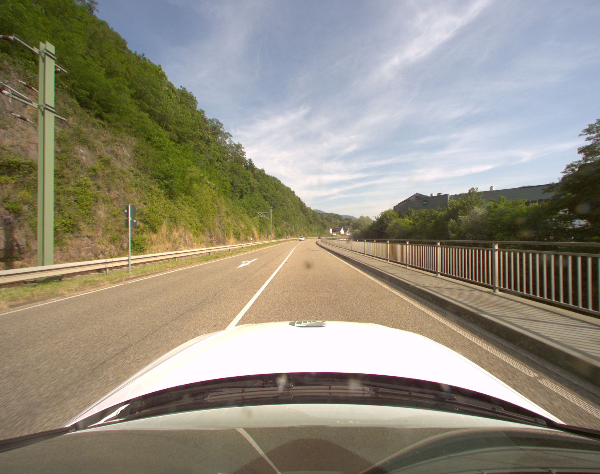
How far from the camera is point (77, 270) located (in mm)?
7056

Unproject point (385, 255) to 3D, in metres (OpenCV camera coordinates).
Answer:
(4.51, 1.07, 12.51)

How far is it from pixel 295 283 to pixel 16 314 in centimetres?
619

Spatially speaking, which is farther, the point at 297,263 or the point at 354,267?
the point at 297,263

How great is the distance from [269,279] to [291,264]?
423cm

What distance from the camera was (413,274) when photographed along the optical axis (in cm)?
774

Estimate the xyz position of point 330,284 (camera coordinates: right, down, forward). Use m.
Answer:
(0.85, 1.53, 7.18)

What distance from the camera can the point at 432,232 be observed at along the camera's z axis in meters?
43.9

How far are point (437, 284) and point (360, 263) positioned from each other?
5696 millimetres

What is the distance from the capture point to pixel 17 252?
11.4 meters

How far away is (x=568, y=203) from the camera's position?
2722 cm

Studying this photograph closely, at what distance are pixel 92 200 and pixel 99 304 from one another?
605 inches

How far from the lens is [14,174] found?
11.5m

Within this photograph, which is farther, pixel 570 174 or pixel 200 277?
pixel 570 174

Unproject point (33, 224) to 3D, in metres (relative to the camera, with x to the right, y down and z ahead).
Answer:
(-14.52, -0.58, 12.04)

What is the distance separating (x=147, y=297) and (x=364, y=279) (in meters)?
6.52

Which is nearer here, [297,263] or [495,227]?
[297,263]

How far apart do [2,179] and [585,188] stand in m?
47.9

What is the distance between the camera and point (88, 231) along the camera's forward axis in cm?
1515

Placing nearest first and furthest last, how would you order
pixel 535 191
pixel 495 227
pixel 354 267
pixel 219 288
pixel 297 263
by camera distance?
pixel 219 288
pixel 354 267
pixel 297 263
pixel 495 227
pixel 535 191

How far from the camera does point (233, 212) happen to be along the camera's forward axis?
56.2 metres

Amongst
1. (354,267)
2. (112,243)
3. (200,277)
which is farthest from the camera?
(112,243)

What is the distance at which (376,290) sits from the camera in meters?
6.29
